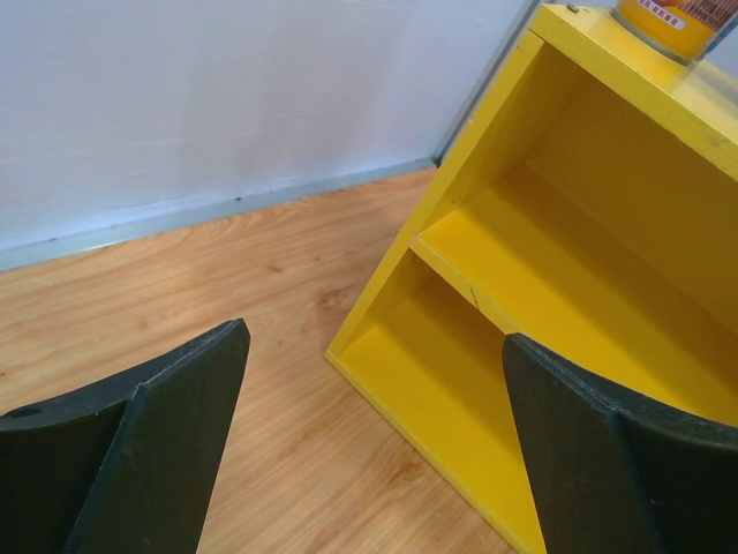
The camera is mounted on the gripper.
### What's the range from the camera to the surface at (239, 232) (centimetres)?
51.5 cm

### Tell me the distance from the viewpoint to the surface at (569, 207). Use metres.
0.452 m

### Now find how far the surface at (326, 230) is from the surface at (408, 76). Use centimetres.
23.9 cm

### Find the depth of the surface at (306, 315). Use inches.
18.9 in

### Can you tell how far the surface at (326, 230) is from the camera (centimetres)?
57.7 cm

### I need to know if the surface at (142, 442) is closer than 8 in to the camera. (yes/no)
Yes

